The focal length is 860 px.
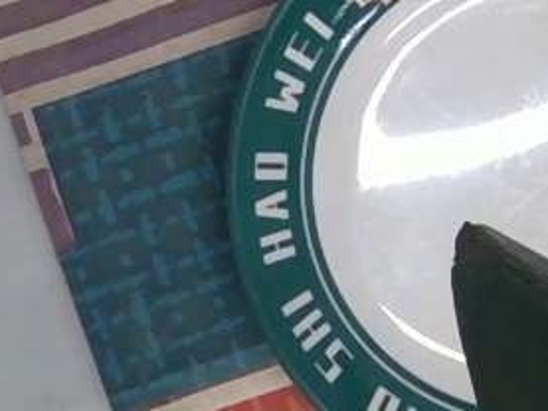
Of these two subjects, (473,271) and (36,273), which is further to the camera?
(36,273)

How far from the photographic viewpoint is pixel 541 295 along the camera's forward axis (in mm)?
113

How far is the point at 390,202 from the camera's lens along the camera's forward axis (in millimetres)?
277

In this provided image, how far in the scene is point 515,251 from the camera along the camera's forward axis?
128mm

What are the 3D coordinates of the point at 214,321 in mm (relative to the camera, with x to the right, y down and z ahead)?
(-20, 37, 285)

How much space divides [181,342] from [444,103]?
115mm

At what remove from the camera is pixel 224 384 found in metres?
0.287

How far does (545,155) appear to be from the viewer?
27.8cm

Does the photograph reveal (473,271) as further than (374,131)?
No

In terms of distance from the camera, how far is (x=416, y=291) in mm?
281

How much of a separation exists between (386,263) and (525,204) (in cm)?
4.8

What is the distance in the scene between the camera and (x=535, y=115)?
0.276m

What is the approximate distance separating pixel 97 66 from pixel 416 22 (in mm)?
103

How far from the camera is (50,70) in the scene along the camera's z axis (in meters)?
0.274

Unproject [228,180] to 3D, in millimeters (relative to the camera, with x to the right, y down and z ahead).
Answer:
(-14, -8, 258)

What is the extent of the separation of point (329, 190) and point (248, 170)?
29 mm

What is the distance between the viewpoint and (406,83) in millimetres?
273

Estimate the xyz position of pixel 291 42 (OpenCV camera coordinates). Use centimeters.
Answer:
(0.5, -4.9, 25.8)

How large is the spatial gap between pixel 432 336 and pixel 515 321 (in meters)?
0.163

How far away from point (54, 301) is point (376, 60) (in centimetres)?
13.1
